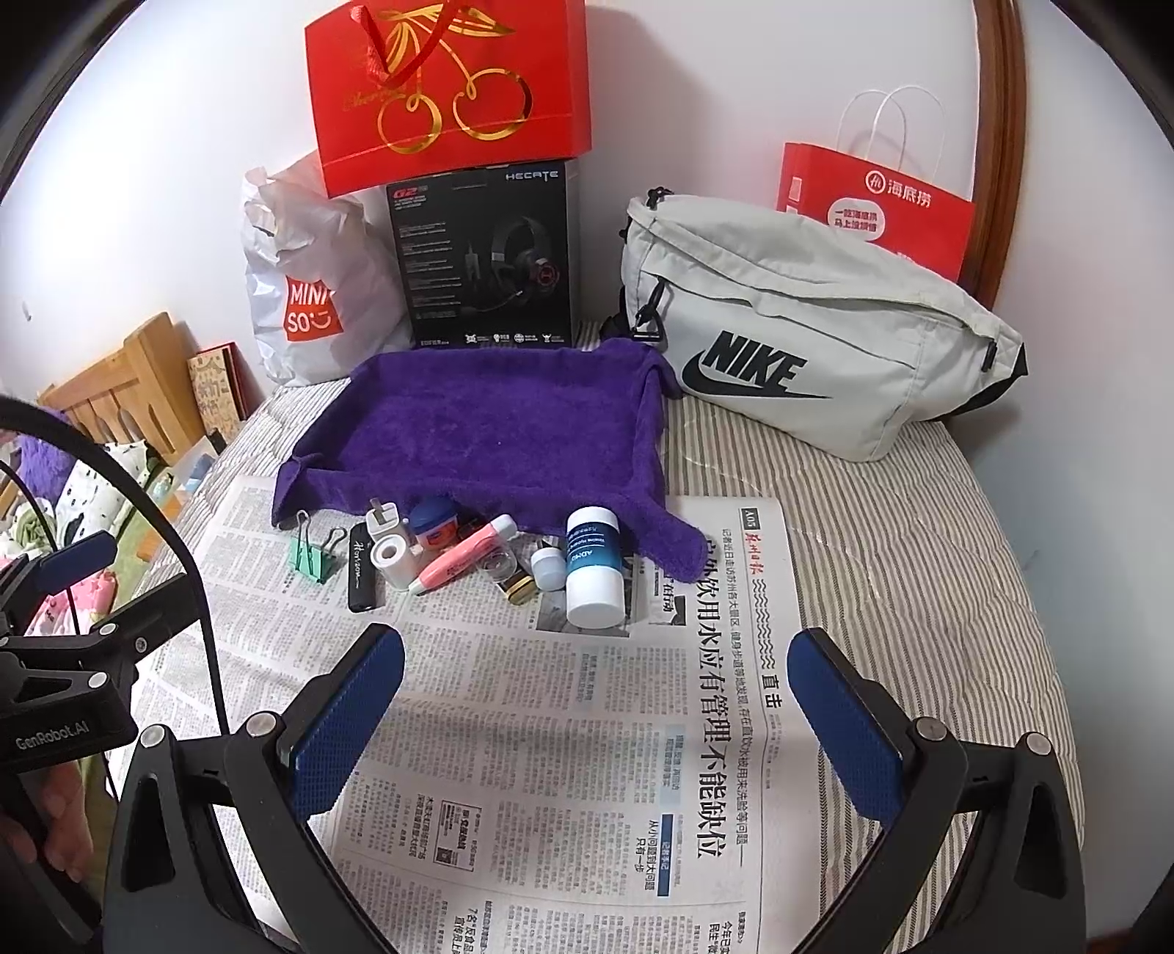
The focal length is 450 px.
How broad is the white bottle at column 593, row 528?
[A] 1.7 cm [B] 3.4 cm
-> [B] 3.4 cm
